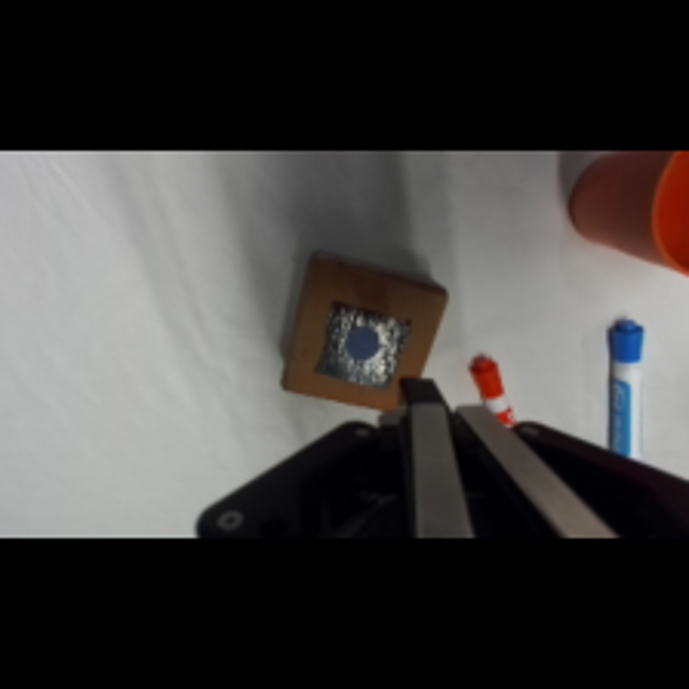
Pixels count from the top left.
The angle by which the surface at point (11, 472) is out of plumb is 90 deg.
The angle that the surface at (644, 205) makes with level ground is 82 deg.
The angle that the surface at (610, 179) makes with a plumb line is 7 deg.
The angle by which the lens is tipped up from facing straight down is 18 deg.
